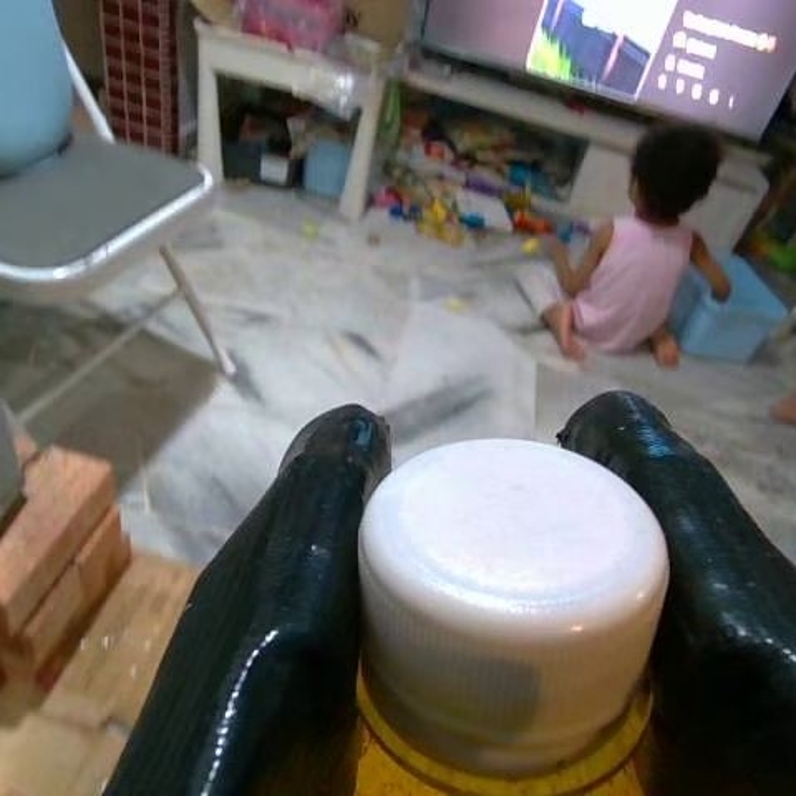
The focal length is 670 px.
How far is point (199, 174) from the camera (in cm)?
100.8
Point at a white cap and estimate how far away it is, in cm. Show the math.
Location: (514, 563)
Opposite edges: (365, 606), (660, 606)
Size in the image = 660 - 365 = 295 px
Physical size ~ 2.7 cm
Depth = focal length * physical size / size in the image = 670 * 2.7 / 295 = 6.1 cm
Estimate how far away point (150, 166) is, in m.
1.00
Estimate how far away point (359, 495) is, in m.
0.07
